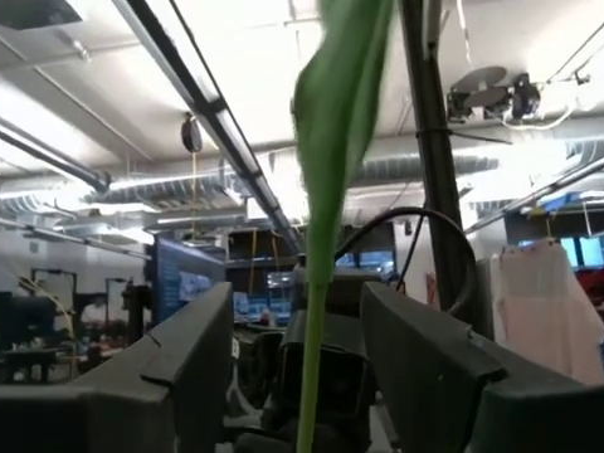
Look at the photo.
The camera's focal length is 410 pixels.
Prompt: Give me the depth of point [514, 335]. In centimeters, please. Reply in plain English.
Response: From the viewpoint of this photo, point [514, 335] is 380.7 cm away.

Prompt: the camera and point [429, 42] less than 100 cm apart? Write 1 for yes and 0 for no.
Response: 1

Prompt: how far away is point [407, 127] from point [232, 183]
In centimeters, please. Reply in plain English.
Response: In the real scene, point [232, 183] and point [407, 127] are separated by 189.8 cm, point to point.

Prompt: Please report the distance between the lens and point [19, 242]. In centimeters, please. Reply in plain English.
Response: From where the picture was taken, point [19, 242] is about 484.7 cm away.

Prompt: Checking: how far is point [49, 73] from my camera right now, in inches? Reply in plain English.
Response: In camera coordinates, point [49, 73] has a depth of 114.4 in.

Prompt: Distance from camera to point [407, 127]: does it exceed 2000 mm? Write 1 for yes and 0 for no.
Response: 1

